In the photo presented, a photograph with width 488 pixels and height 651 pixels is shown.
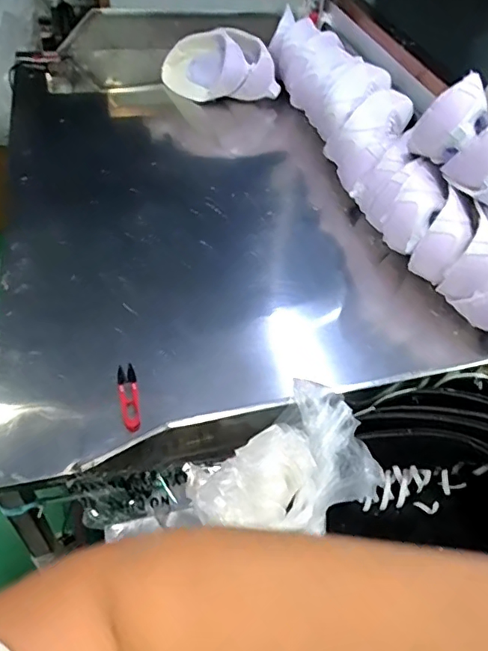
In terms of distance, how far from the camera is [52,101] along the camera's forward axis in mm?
1255

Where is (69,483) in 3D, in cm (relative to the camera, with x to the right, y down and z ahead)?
(-20.3, 18.3, 60.2)

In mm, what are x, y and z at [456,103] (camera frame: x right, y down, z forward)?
(329, -342, 800)

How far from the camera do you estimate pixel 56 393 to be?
0.678 metres

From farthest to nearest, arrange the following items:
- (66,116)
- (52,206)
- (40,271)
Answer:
1. (66,116)
2. (52,206)
3. (40,271)

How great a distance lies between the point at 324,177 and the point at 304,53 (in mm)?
338

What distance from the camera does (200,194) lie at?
39.67 inches

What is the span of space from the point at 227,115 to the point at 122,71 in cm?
40.7

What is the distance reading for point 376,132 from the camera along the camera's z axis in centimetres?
96.1

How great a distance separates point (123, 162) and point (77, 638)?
3.212 ft

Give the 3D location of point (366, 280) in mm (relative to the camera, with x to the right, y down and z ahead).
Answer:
(233, -85, 989)

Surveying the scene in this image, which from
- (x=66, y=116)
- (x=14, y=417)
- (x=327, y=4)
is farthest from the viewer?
(x=327, y=4)

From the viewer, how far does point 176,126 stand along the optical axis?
176.1 cm

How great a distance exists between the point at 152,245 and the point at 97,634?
28.85 inches

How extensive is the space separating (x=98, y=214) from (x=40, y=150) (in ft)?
0.739

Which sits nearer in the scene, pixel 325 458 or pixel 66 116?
pixel 325 458

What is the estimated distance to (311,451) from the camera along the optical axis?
1.659 feet

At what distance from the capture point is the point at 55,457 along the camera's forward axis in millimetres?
613

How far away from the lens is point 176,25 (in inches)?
56.84

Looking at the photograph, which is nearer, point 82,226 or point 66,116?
point 82,226

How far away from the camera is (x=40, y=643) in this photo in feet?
0.663

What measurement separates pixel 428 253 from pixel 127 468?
54.7 cm
